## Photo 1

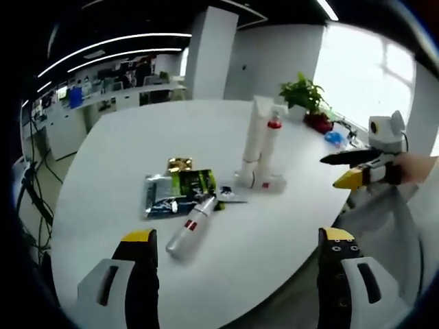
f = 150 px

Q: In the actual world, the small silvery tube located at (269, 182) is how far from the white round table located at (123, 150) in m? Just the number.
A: 0.434
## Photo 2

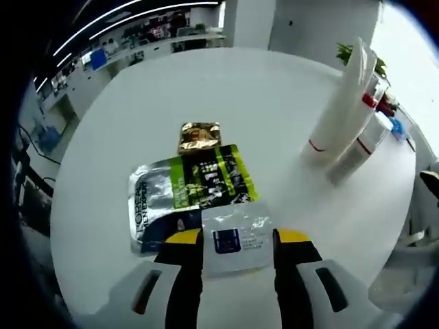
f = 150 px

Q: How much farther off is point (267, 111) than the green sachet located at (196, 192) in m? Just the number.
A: 0.105
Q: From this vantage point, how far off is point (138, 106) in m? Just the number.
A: 0.259
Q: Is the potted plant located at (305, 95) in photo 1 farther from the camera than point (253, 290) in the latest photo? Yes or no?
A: Yes
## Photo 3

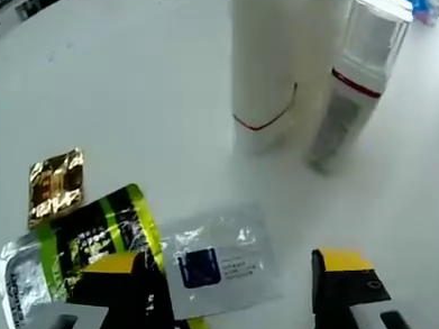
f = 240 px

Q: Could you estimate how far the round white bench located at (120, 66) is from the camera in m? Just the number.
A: 0.247
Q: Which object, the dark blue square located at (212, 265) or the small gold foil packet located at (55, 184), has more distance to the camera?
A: small gold foil packet
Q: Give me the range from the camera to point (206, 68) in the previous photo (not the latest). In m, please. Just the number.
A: 0.401
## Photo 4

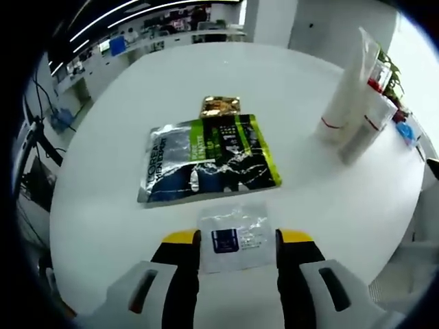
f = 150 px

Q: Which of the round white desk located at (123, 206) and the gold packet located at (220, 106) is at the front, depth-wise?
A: round white desk
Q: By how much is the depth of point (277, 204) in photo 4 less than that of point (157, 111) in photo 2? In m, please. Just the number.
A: 0.104
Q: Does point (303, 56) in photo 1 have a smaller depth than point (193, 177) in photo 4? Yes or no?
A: No
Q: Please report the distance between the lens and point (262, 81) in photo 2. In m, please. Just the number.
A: 0.353
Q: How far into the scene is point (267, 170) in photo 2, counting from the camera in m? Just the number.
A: 0.187
